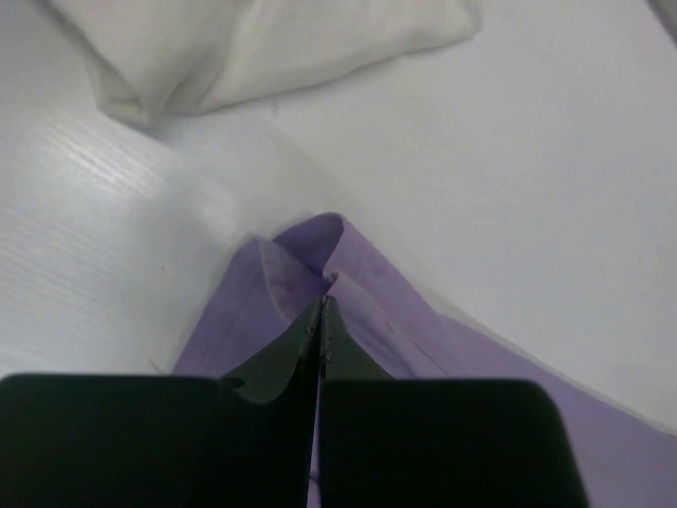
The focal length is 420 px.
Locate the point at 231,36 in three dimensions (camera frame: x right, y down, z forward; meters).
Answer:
(-0.055, -0.114, 0.212)

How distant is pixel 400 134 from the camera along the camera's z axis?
28.3cm

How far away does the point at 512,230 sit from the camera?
12.90 inches

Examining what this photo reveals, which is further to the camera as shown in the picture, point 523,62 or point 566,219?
point 566,219

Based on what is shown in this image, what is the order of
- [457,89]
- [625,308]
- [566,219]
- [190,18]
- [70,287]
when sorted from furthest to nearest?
[625,308]
[566,219]
[457,89]
[70,287]
[190,18]

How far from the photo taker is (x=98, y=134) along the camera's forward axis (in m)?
0.218

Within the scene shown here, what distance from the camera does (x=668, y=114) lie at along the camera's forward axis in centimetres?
38.3

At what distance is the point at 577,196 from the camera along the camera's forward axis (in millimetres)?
351

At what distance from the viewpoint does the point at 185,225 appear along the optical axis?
0.783ft

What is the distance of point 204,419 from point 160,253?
22.3 centimetres

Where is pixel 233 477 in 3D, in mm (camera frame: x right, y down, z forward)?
(-11, 22, 41)

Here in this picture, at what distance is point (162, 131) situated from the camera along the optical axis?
229mm

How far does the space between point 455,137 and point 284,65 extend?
0.137 meters

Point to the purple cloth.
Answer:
(370,307)

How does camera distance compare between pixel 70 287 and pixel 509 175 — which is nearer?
pixel 70 287

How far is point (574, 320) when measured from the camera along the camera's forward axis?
365 millimetres

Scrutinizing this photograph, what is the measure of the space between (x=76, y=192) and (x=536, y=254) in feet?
1.073

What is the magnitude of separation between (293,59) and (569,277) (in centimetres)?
28.9
